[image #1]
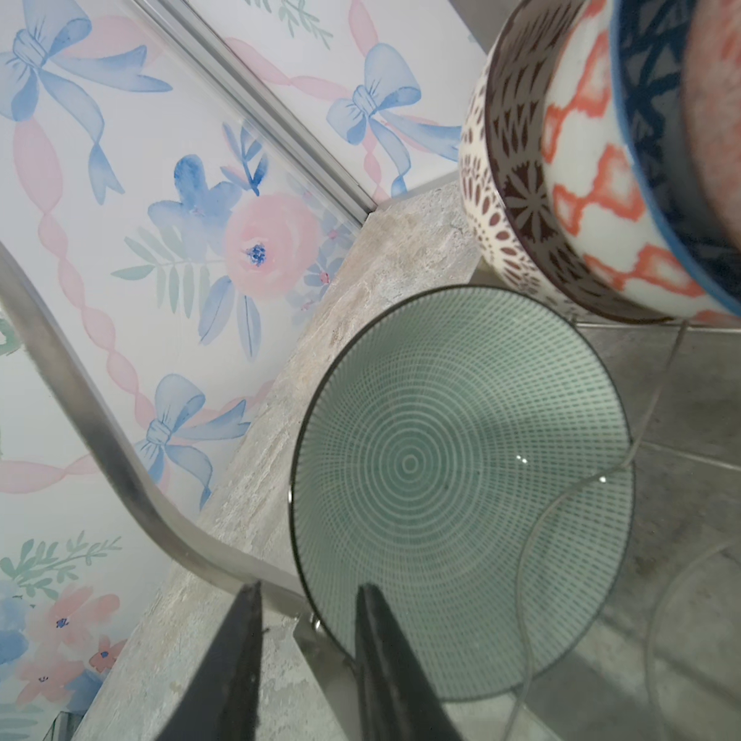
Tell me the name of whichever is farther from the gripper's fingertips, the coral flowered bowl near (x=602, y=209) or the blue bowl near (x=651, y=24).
blue bowl
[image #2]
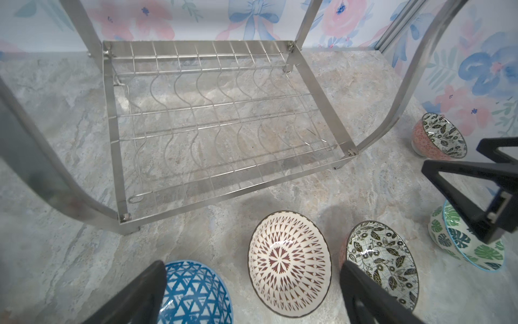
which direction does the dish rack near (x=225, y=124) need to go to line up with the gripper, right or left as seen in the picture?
right
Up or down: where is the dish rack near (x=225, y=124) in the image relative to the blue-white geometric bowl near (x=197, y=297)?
up
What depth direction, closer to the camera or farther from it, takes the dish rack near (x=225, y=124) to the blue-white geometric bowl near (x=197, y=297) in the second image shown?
closer
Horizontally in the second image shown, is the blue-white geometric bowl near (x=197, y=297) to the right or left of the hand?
left
